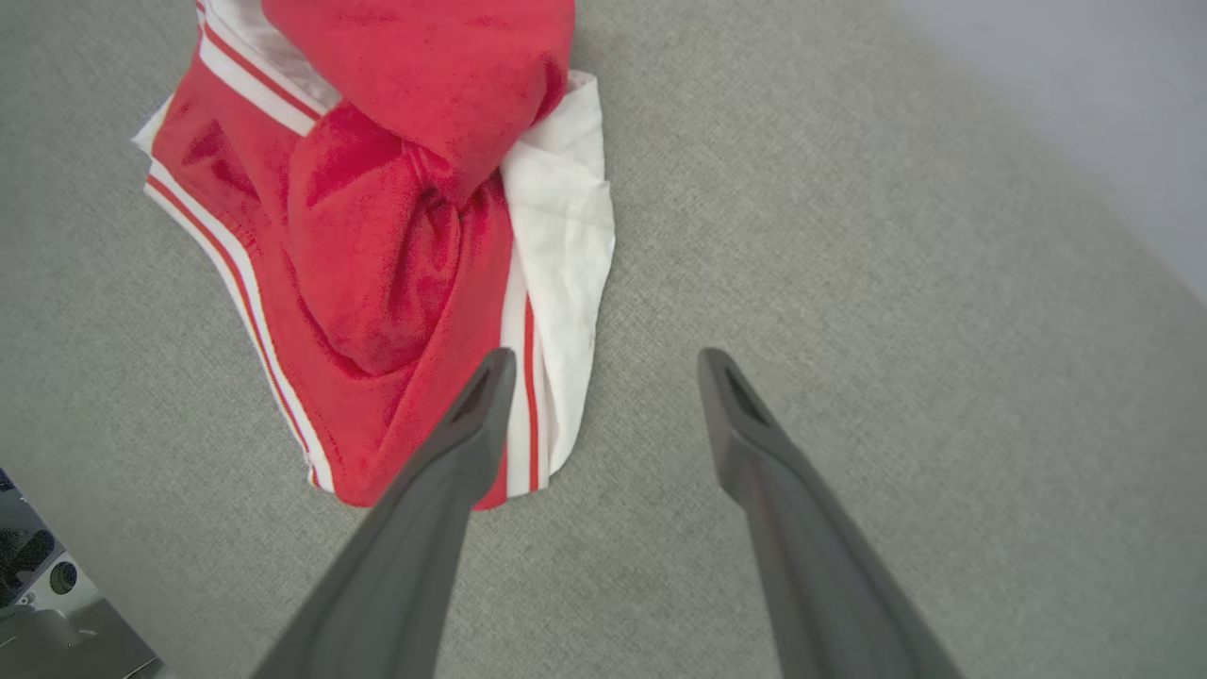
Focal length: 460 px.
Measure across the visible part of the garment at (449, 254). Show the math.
True span ≈ 16.9 cm
Opposite edges: (207, 254), (610, 254)
Apparent span = 610 - 207 = 403 px
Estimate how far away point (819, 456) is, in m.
0.196
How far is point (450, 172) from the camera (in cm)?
14.6
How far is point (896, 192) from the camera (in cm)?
22.1
